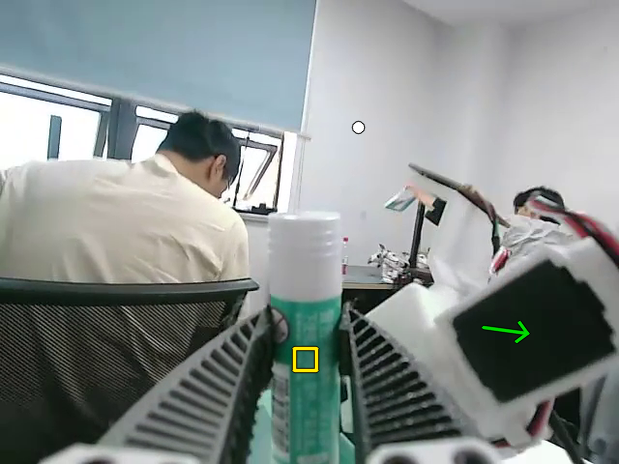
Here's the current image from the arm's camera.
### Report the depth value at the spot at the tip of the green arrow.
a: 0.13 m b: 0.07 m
a

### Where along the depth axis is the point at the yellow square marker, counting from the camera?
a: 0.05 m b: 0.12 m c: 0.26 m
b

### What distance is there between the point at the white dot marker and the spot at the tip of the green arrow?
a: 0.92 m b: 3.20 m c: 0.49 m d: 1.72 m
b

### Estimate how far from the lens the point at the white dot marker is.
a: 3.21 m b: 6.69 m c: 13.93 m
a

